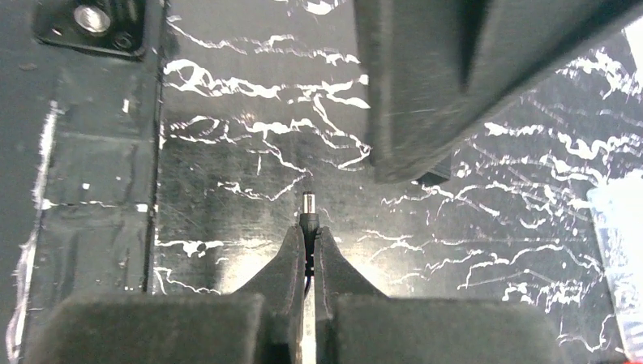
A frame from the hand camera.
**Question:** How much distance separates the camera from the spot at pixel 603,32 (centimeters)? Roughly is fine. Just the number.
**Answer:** 7

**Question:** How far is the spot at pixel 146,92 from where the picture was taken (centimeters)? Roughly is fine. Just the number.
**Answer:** 26

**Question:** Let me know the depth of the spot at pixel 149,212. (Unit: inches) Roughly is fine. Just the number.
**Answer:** 9

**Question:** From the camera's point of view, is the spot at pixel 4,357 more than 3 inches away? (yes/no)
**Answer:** Yes

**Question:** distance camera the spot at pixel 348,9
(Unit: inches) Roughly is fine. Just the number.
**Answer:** 14

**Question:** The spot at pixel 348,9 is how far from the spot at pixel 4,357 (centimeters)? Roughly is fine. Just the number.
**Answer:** 38

